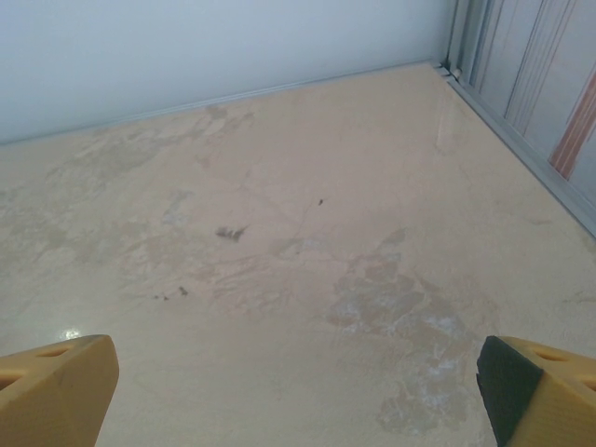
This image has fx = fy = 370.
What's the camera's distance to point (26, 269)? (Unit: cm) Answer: I'd say 37.7 centimeters.
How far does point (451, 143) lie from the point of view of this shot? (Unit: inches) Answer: I'd estimate 16.7 inches.
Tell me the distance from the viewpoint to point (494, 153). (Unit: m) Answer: Around 0.406 meters.
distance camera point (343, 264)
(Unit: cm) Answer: Roughly 33.2 centimeters.
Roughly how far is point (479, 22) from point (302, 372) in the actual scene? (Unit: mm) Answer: 541 millimeters
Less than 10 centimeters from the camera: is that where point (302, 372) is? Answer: nope
